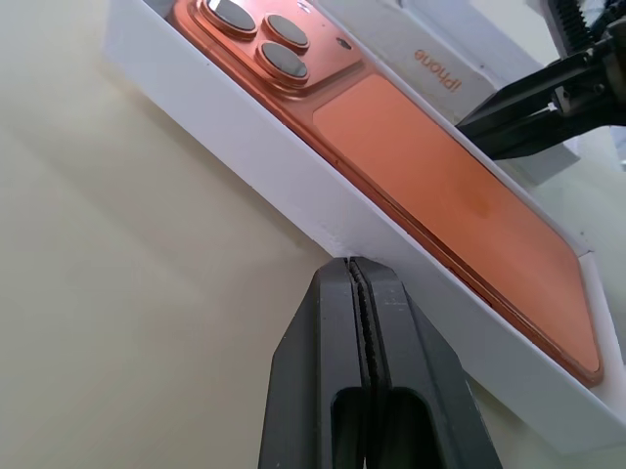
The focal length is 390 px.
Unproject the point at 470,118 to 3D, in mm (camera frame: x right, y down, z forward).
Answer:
(71, -52, 171)

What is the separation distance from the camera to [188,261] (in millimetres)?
101

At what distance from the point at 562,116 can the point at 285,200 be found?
0.126 metres

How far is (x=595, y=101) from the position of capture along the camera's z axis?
5.82 inches

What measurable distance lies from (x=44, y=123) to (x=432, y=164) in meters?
0.115

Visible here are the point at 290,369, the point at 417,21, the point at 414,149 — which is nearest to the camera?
the point at 290,369

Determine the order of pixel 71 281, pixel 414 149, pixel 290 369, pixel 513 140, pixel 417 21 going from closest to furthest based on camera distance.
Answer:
pixel 290 369
pixel 71 281
pixel 414 149
pixel 513 140
pixel 417 21

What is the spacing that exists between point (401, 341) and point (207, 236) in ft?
0.214

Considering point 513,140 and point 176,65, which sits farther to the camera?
point 513,140

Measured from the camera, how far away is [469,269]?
98 millimetres

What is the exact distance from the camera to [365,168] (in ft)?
0.331

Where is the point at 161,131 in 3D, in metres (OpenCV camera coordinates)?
(-0.047, -0.033, 0.119)

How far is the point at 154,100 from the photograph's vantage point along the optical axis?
101 mm

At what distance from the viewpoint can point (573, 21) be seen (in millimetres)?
166

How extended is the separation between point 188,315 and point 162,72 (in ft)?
0.200

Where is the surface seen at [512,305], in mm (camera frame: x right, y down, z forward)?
(52, 18, 99)

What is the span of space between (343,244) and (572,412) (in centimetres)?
7.2

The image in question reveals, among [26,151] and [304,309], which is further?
[26,151]

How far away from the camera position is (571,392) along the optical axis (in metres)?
0.093

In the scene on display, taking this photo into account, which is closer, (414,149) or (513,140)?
(414,149)

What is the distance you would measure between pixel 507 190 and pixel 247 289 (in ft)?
0.353

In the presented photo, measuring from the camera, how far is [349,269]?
0.290ft

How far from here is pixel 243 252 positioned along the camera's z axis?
4.34 inches
